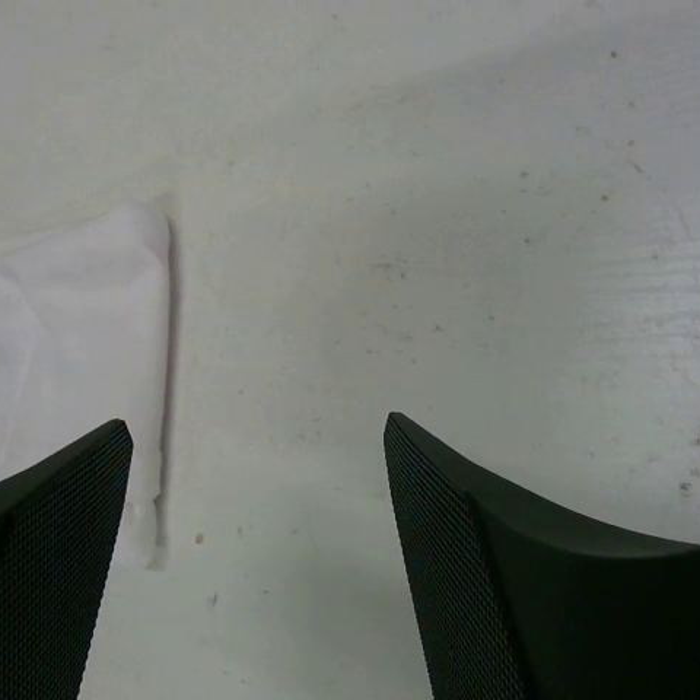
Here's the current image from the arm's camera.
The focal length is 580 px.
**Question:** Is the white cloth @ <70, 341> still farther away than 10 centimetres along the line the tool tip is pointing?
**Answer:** Yes

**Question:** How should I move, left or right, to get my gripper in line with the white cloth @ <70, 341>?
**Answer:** Left

